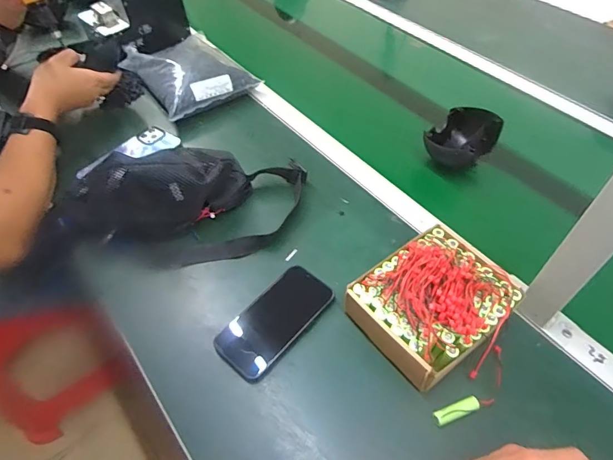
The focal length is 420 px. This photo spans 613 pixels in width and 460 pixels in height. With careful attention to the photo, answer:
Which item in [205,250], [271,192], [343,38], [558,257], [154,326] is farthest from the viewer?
[343,38]

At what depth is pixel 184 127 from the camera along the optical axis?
74.3 cm

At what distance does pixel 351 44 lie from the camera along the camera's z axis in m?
1.261

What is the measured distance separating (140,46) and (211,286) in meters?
0.576

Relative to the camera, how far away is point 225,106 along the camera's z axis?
2.542 ft

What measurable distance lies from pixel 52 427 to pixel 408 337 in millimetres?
1063

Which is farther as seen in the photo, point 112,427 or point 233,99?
point 112,427

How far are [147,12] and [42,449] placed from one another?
1079 mm

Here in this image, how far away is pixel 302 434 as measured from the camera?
431mm

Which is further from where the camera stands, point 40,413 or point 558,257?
point 40,413

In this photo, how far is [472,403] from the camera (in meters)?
0.434

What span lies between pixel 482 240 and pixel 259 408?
46.4 cm

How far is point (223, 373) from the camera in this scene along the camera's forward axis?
1.562 ft

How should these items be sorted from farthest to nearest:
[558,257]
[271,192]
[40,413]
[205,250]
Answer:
[40,413], [271,192], [205,250], [558,257]

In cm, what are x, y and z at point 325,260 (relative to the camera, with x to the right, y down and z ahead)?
(2.7, 4.2, 57.2)

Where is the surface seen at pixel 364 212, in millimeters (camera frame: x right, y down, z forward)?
(87, -25, 618)

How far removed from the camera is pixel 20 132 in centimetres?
63.4

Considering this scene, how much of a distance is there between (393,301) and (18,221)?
0.552 metres

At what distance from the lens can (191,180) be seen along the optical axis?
0.563 metres

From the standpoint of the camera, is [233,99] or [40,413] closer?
[233,99]

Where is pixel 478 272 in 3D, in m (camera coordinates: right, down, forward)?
(0.203, 0.050, 0.486)

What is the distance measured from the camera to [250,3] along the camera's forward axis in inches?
58.36

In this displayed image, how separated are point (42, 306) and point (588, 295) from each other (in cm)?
103.0
